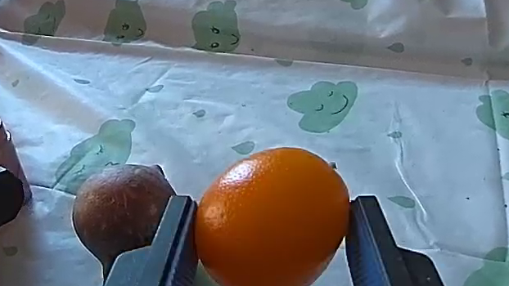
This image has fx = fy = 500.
Operator: For someone facing the camera, would it be right to tell them the small orange fruit at pixel <273, 219> is on their right compared to the kiwi?
Robot: no
Operator: If both were the same real size, which would look bigger in the photo: the kiwi or the small orange fruit at pixel <273, 219>?
Robot: the small orange fruit
Operator: If this were one lens of a stereo pair, which would show the smaller disparity between left and right images: the small orange fruit at pixel <273, 219> or the kiwi?
Robot: the kiwi
Operator: If the small orange fruit at pixel <273, 219> were pushed directly away from the kiwi, would it move to the left or right in the image?
Robot: right
